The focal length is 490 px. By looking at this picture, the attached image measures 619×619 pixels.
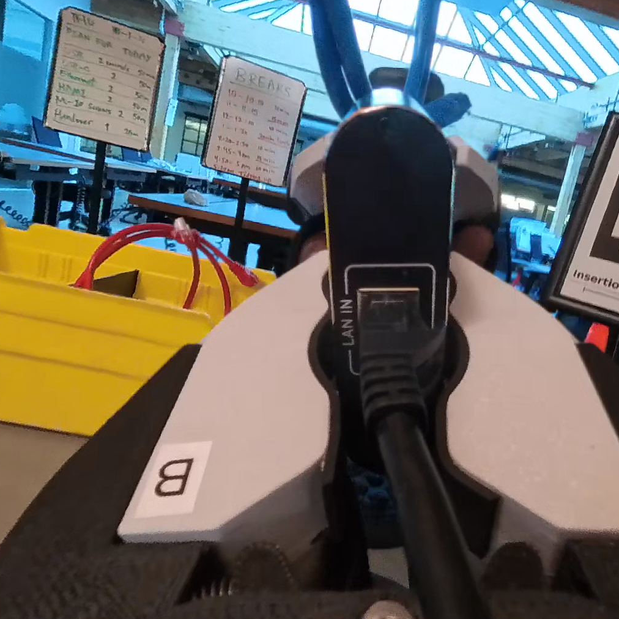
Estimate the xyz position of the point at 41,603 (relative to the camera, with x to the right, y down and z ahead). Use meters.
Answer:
(-0.029, 0.033, 0.063)

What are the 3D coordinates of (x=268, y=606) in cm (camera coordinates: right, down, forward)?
(-0.3, 3.1, 5.4)

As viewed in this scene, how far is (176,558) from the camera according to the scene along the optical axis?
0.065 meters

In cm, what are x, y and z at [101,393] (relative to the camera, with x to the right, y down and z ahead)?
(-12.7, 5.4, 35.0)

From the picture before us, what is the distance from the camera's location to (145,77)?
1.475m

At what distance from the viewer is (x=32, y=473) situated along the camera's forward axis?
322 millimetres

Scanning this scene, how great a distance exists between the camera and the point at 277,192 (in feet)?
9.332

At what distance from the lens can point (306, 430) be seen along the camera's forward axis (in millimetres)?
78

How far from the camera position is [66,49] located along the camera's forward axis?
1418 millimetres

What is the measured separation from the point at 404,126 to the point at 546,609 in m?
0.070

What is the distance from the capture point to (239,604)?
0.055 meters

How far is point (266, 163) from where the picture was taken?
5.065 ft

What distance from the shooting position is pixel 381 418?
7.6 centimetres
